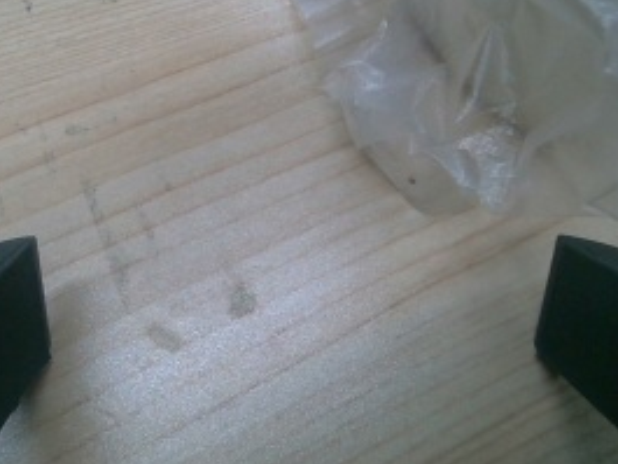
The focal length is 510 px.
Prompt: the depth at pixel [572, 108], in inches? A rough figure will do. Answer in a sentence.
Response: Seen from the camera, pixel [572, 108] lies at a depth of 4 in.

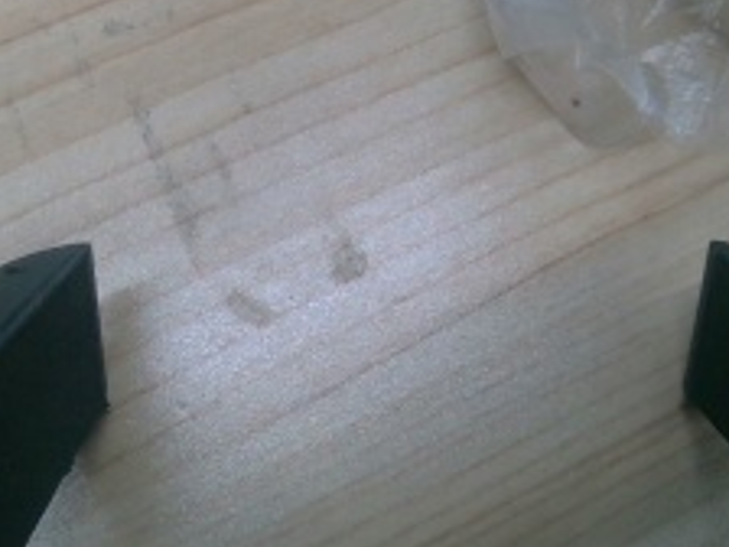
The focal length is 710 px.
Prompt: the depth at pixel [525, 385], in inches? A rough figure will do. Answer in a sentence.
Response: Seen from the camera, pixel [525, 385] lies at a depth of 4 in.

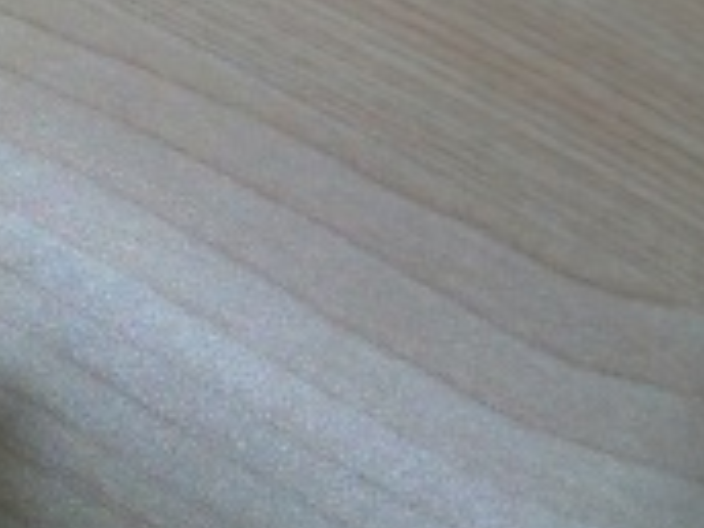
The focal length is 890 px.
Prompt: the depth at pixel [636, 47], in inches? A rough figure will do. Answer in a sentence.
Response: Seen from the camera, pixel [636, 47] lies at a depth of 5 in.

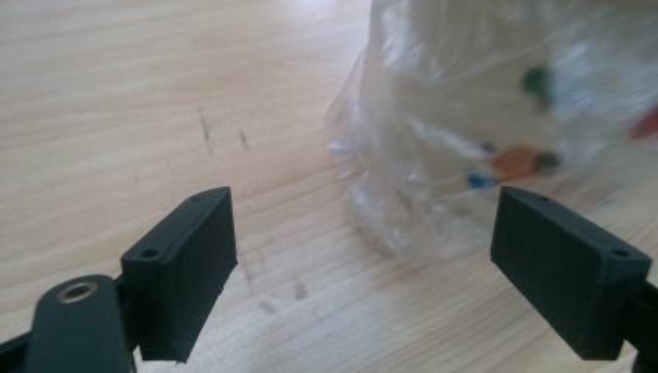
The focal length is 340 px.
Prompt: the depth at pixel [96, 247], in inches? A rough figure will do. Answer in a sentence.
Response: Seen from the camera, pixel [96, 247] lies at a depth of 6 in.

